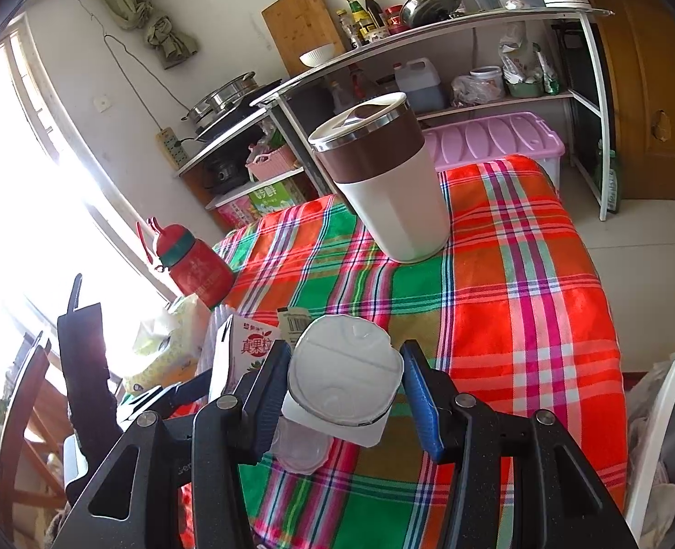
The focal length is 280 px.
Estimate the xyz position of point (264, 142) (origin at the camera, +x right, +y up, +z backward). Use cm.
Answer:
(-28.7, 51.7, -99.3)

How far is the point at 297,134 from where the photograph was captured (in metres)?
0.889

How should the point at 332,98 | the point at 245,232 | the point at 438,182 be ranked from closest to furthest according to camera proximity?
the point at 438,182 < the point at 245,232 < the point at 332,98

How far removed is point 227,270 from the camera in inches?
15.33

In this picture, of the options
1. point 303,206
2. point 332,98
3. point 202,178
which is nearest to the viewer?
point 303,206

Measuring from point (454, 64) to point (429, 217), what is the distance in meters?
1.062

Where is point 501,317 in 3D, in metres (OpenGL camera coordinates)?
(0.112, -0.029, -0.168)

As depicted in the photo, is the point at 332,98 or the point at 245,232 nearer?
the point at 245,232

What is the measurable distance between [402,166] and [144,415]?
0.660 ft

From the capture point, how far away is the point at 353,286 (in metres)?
0.263

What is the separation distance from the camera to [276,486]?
156mm

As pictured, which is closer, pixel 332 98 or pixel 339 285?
pixel 339 285

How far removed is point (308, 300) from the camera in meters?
0.283

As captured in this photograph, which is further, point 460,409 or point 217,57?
point 217,57

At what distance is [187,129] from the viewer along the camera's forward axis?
3.942 ft

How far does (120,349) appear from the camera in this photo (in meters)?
1.072

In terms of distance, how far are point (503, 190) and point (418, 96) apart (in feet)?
2.844

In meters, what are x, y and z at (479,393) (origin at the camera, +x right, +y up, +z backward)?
(0.085, -0.071, -0.142)

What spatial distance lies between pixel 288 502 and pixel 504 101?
45.38 inches

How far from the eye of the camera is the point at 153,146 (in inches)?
41.14

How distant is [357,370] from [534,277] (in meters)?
0.156

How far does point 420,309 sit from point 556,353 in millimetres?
108

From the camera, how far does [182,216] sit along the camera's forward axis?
1236mm
